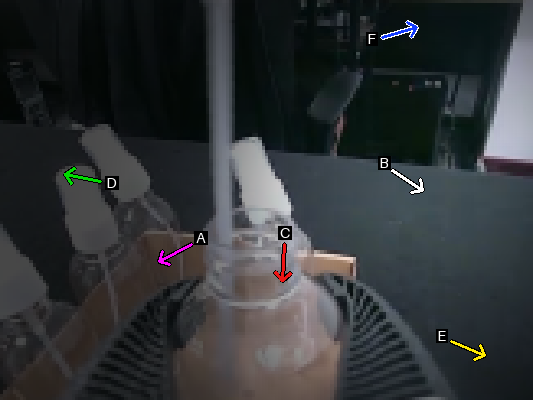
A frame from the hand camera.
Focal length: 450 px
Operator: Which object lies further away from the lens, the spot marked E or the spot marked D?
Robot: The spot marked E.
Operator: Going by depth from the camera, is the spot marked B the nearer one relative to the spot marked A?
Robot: Nope.
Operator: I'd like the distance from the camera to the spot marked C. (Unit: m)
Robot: 0.101m.
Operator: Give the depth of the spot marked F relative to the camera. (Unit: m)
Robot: 1.437m.
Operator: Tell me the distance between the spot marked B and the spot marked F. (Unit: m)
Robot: 1.237m.
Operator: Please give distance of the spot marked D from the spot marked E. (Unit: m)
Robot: 0.250m.
